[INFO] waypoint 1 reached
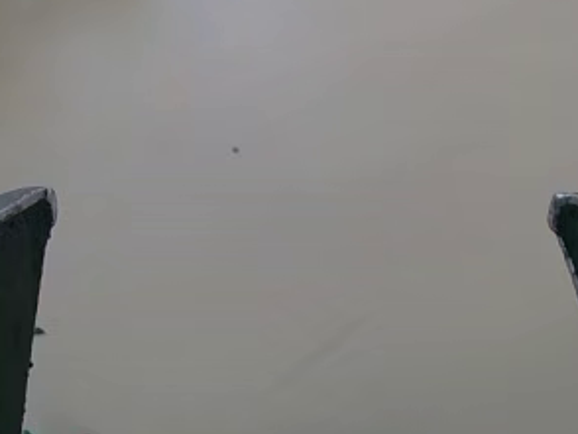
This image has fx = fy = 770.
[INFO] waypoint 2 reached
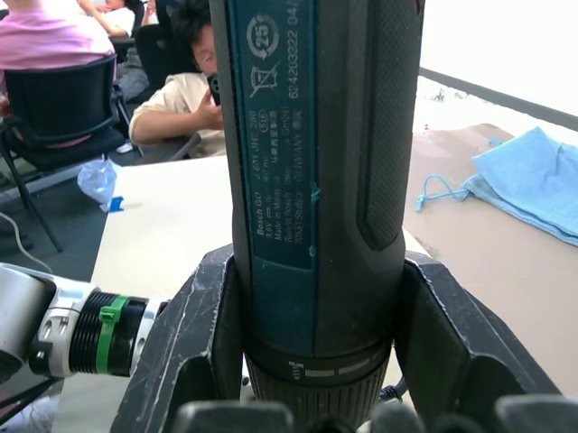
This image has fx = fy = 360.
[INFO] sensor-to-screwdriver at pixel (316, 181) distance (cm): 5.9
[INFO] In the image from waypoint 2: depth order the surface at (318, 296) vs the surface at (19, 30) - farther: surface at (19, 30)
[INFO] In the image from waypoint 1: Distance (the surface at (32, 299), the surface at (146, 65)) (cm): 27.2
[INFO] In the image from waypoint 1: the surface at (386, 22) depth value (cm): 35.0
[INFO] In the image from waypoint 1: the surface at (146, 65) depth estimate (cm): 35.2
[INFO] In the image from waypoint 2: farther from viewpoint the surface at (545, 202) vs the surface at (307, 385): surface at (545, 202)
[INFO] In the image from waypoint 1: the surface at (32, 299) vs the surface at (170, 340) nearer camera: surface at (32, 299)
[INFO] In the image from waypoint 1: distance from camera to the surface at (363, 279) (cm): 25.4
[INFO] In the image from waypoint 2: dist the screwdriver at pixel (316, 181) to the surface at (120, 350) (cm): 22.4
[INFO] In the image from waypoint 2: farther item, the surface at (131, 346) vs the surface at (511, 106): surface at (511, 106)
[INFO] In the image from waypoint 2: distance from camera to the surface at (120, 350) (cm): 22.6
